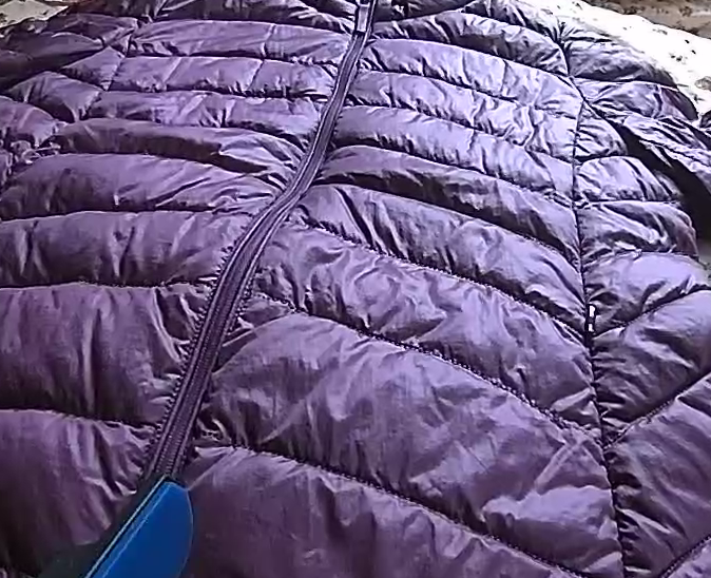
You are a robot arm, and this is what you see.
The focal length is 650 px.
From the lens, point (x=161, y=31) is about 43 centimetres away.
Of point (x=498, y=427) and point (x=519, y=311), the camera is farther from point (x=519, y=311).
Looking at point (x=71, y=364) and point (x=38, y=496), the one further back is point (x=71, y=364).
The real-world distance between point (x=38, y=496) and point (x=183, y=450) is approximately 5 centimetres.
Point (x=183, y=450) sits 19 centimetres from the camera.
A straight line from point (x=71, y=364) to point (x=519, y=311) would be 17 centimetres long.
In this image, the depth of point (x=199, y=469) is roughly 19 centimetres.
Measured point to point, point (x=161, y=31) and point (x=199, y=469) are 36 centimetres apart.
